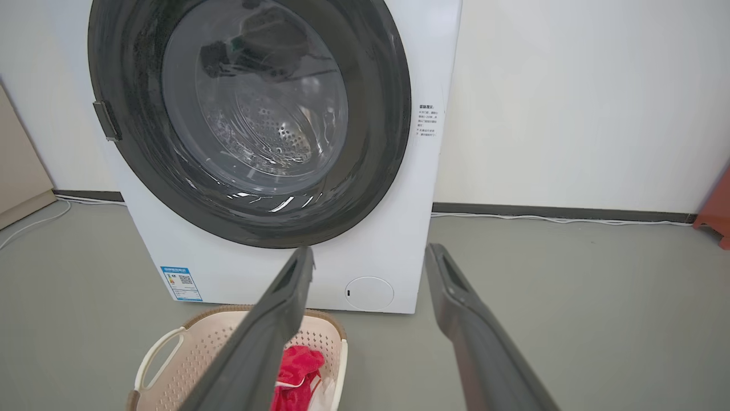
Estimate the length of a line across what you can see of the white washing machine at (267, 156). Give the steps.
Physical span ≈ 60.8 cm
Endpoints: (105, 156), (438, 156)
Apparent span = 438 − 105 = 333 px
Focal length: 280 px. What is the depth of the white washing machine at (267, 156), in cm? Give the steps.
Distance = focal length × physical span / apparent span = 280 × 60.8 / 333 = 51.1 cm
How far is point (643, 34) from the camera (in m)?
0.78
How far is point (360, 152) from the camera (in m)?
0.47
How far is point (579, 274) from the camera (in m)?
0.80
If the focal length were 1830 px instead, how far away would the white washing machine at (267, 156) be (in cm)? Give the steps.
Distance = focal length × physical span / apparent span = 1830 × 60.8 / 333 = 334.1 cm
